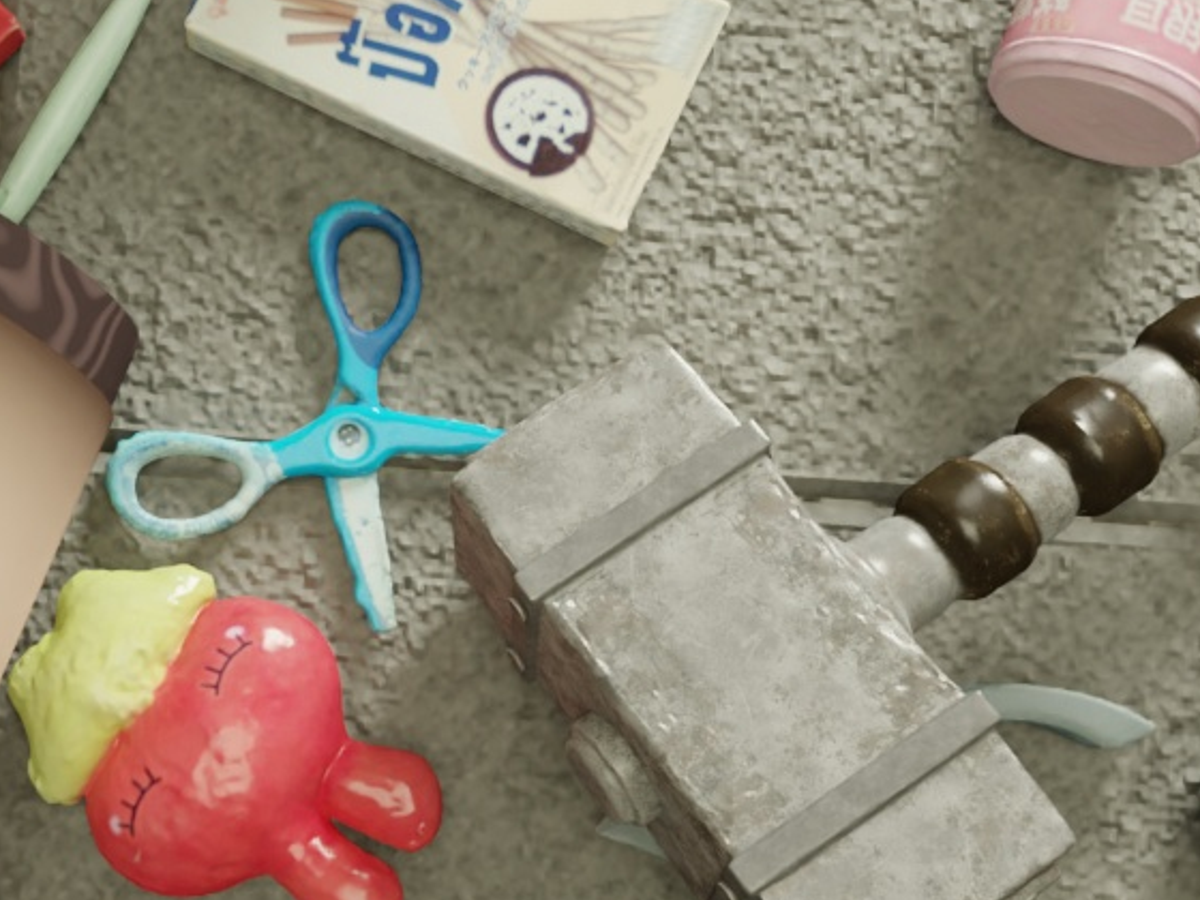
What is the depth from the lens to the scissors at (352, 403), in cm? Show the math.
Opposite edges: (372, 201), (184, 542)
Actual size across the view ≈ 11.9 cm
Size in pixels = √((372 - 184)² + (542 - 201)²) = 389 px
Focal length ≈ 1970 px
Distance from the camera = focal length · actual size / size in pixels = 1970 · 11.9 / 389 = 60.3 cm
